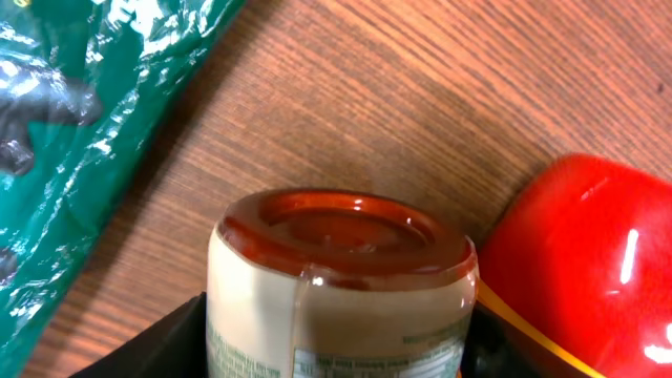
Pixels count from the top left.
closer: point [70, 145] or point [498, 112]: point [70, 145]
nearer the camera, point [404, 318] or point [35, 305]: point [404, 318]
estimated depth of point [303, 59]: 4.3 inches
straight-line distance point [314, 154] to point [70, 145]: 2.7 inches
